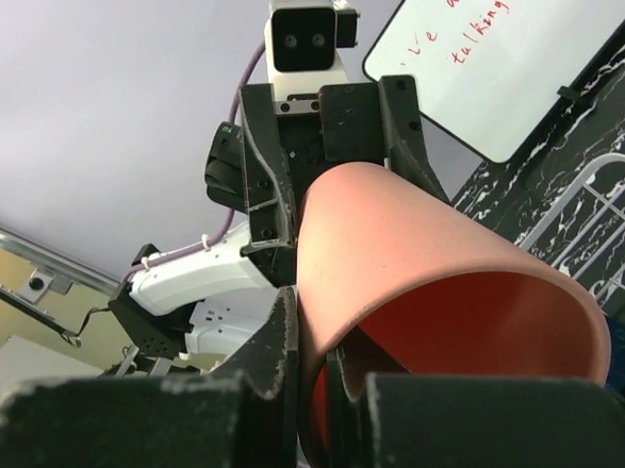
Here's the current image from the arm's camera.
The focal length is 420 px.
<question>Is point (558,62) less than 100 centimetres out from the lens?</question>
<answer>Yes.</answer>
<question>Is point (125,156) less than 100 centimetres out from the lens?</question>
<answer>Yes.</answer>
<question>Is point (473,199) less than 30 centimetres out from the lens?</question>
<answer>No.</answer>
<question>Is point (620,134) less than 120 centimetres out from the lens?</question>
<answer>Yes.</answer>
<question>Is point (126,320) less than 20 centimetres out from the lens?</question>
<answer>No.</answer>
